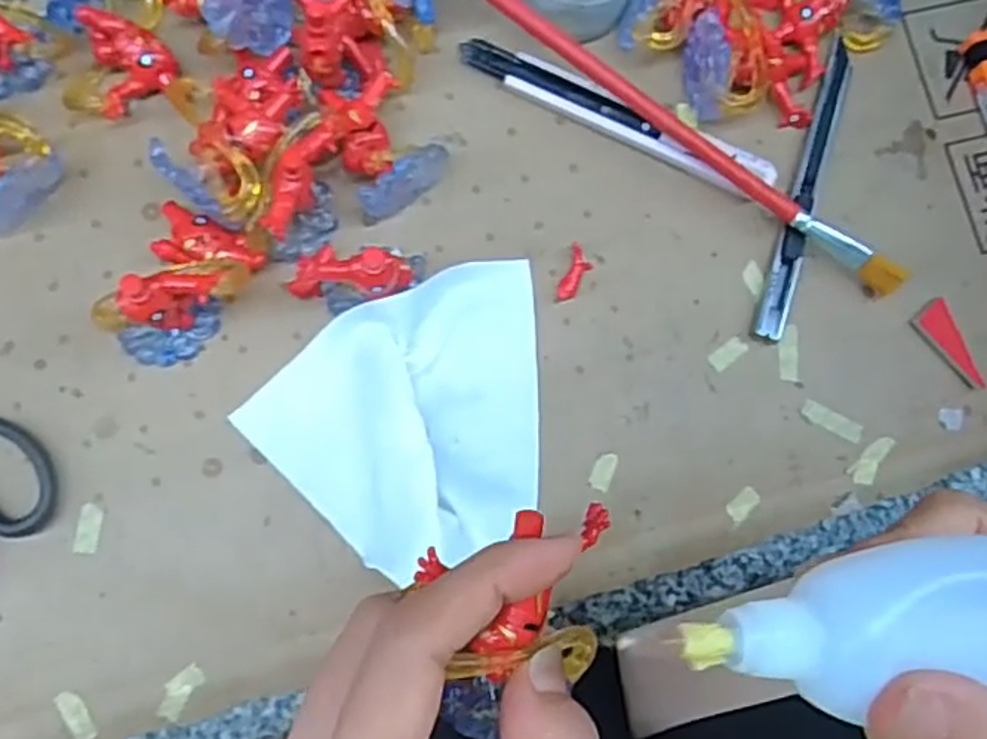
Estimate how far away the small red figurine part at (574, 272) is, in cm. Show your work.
Opposite edges: (580, 246), (560, 302)
Actual size across the view: about 2.3 cm
Size in pixels = sqrt((580 - 560)^2 + (302 - 246)^2) = 59 px
Focal length: about 850 px
Depth = focal length * actual size / size in pixels = 850 * 2.3 / 59 = 33.1 cm
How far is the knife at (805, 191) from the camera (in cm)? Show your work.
Opposite edges: (843, 40), (764, 341)
Actual size across the view: about 12.6 cm
Size in pixels = sqrt((843 - 764)^2 + (341 - 40)^2) = 311 px
Depth = focal length * actual size / size in pixels = 850 * 12.6 / 311 = 34.4 cm
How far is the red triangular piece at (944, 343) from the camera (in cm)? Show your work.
Opposite edges: (921, 308), (985, 386)
Actual size across the view: about 4.1 cm
Size in pixels = sqrt((985 - 921)^2 + (386 - 308)^2) = 101 px
Depth = focal length * actual size / size in pixels = 850 * 4.1 / 101 = 34.5 cm
